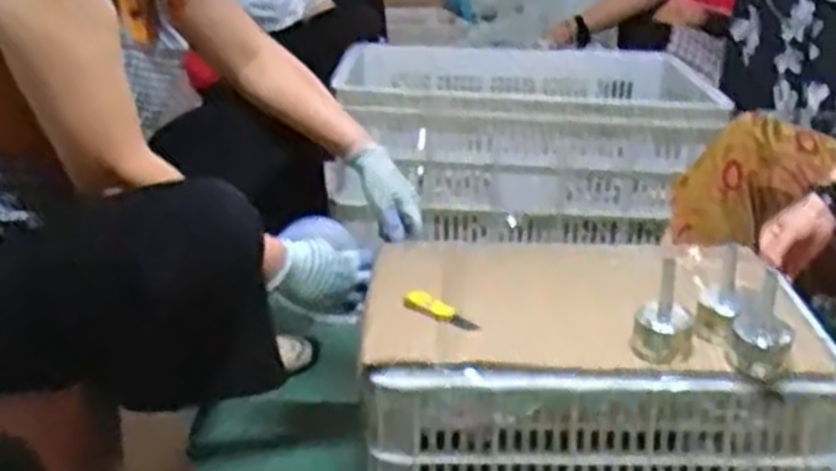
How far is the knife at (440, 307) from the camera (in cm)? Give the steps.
Edges: (404, 295), (479, 327)
Real span parallel to the image plane ≈ 9.1 cm
Span in pixels = √((479 - 404)² + (327 - 295)²) = 82 px
Focal length ≈ 970 px
Distance = focal length × real span / span in pixels = 970 × 9.1 / 82 = 107.6 cm
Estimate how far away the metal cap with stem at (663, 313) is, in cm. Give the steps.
Edges: (670, 256), (656, 364)
Real span parallel to the image plane ≈ 11.5 cm
Span in pixels = √((670 - 656)² + (364 - 256)²) = 109 px
Distance = focal length × real span / span in pixels = 970 × 11.5 / 109 = 102.3 cm
